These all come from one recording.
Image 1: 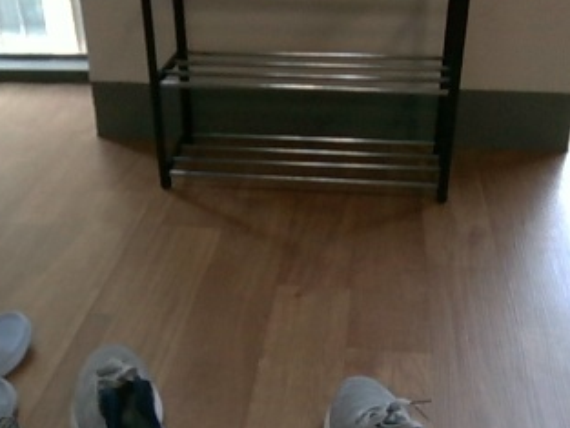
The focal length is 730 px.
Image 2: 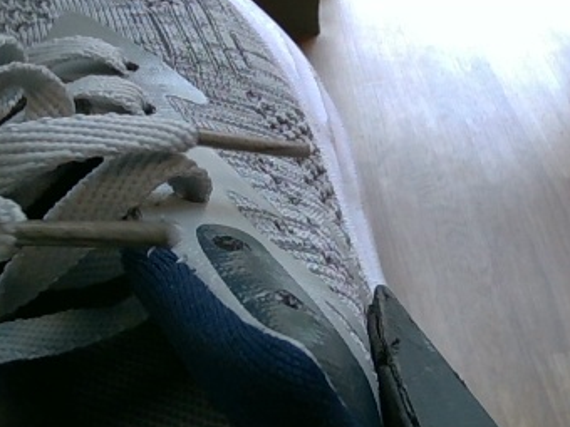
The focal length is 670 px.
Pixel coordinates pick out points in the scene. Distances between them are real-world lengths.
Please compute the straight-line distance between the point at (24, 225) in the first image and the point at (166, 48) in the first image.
Around 16.2 inches
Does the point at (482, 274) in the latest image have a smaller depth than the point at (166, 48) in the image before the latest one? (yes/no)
Yes
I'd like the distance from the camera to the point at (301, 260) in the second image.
Around 3.7 inches
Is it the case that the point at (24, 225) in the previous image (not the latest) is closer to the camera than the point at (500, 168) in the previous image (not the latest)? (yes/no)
Yes
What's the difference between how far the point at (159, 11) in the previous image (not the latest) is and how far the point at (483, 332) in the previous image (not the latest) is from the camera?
Around 14.8 inches
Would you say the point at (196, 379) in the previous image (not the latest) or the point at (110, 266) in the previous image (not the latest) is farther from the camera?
The point at (110, 266) in the previous image (not the latest)
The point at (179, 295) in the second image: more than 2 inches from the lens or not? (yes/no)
Yes
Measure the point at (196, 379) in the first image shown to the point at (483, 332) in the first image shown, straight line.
Around 14.3 inches
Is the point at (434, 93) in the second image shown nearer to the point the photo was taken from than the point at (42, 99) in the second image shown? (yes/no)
No
